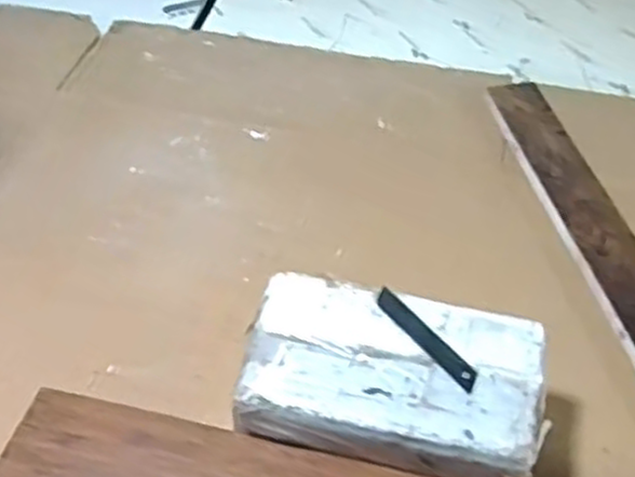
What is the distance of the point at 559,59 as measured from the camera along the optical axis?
100.2cm

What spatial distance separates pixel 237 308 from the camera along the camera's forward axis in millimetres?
711

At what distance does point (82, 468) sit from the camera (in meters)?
0.530

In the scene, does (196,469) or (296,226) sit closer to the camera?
(196,469)

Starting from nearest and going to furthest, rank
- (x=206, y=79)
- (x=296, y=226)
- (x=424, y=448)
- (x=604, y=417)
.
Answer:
(x=424, y=448) < (x=604, y=417) < (x=296, y=226) < (x=206, y=79)

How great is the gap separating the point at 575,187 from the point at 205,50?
463 millimetres

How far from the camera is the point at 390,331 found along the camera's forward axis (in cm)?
57.7

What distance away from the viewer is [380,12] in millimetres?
1068

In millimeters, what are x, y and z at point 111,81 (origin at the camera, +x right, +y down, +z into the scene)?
(-238, -181, 935)

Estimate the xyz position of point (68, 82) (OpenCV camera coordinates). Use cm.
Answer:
(-28.8, -18.0, 93.2)

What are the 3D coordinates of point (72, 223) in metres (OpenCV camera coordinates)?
(-0.233, -0.014, 0.764)

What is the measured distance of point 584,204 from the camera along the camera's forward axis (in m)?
0.790

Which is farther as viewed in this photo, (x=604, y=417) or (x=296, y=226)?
(x=296, y=226)

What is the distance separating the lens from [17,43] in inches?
38.85

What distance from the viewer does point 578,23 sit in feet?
3.444

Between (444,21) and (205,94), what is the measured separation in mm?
342

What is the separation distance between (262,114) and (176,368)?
1.096 feet

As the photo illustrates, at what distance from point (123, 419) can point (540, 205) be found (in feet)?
1.487

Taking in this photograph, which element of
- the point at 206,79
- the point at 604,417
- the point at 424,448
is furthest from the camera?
the point at 206,79

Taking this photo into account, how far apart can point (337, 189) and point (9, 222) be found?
1.045ft

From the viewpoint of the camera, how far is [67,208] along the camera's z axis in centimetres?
77.6

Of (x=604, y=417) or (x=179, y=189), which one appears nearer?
(x=604, y=417)

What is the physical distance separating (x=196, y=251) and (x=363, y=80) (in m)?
0.318
